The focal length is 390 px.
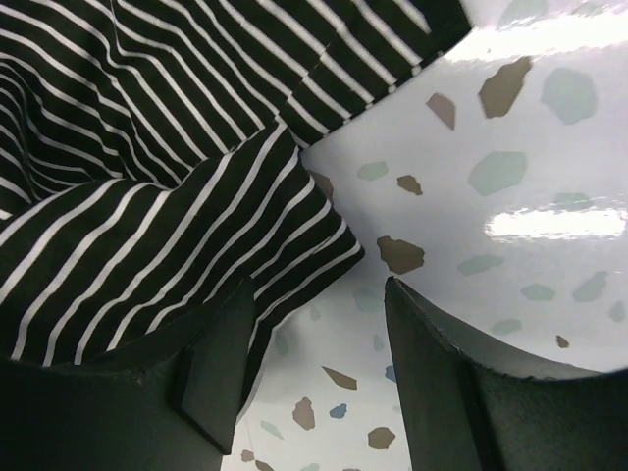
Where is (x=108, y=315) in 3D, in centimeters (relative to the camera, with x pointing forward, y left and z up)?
(14.6, 8.2, -2.8)

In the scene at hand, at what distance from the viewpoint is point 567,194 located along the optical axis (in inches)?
5.17

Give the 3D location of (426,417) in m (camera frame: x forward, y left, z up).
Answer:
(0.092, -0.025, -0.042)

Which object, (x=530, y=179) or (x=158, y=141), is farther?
(x=158, y=141)

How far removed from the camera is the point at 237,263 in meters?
0.153

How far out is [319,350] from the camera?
7.10 inches

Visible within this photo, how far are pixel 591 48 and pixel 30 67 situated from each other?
199mm

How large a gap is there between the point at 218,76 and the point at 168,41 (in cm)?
2.3

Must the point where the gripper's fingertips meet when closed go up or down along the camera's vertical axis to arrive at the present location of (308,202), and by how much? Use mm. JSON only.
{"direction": "up", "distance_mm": 32}

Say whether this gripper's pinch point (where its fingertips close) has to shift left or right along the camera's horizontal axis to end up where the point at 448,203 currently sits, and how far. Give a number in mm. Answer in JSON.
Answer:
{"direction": "right", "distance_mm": 48}

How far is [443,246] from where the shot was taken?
149 mm

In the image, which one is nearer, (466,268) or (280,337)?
(466,268)

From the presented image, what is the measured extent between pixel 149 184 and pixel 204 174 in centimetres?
2.2

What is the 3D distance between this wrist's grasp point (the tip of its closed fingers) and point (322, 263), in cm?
1.1

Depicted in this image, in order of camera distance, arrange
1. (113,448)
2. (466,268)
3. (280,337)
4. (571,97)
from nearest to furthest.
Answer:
(113,448), (571,97), (466,268), (280,337)

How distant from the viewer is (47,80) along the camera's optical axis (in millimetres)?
150

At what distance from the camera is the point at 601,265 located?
0.136 metres

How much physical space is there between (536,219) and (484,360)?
0.085 m

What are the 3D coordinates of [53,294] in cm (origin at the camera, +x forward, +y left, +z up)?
(13.7, 9.6, -1.9)

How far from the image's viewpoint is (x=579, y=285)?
0.459 ft

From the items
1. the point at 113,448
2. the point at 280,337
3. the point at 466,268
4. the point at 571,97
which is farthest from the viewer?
the point at 280,337

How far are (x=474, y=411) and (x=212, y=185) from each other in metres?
0.109

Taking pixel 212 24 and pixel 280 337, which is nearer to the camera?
pixel 212 24

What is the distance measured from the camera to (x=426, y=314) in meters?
0.104

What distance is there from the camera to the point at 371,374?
17.7 centimetres

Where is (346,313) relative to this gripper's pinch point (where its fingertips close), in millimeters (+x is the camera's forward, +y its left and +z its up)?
(20, -12, -14)

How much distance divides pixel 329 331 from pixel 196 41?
0.425 feet
